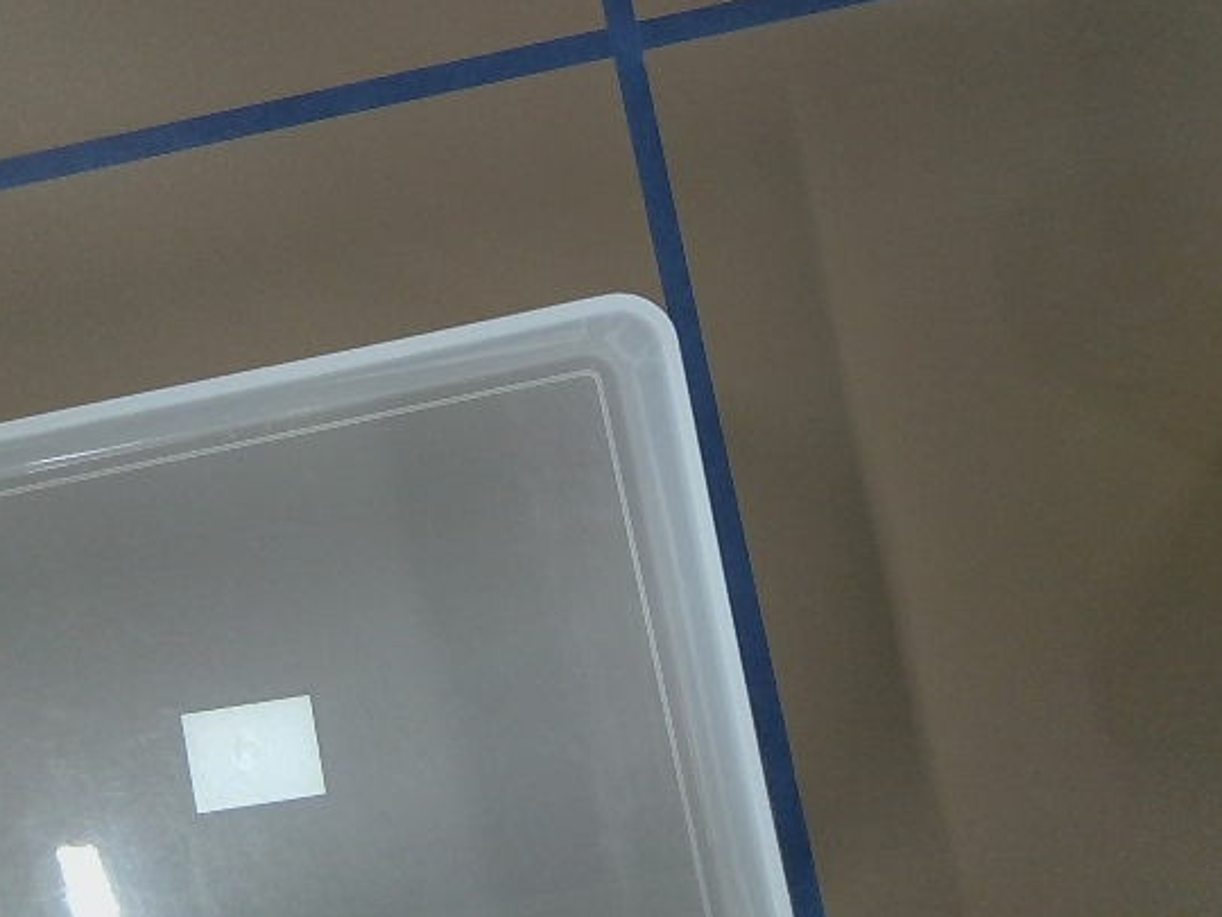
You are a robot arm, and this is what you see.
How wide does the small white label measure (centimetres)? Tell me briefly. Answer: Best guess: 4.5 centimeters.
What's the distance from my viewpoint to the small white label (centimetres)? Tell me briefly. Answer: Close to 36.2 centimeters.
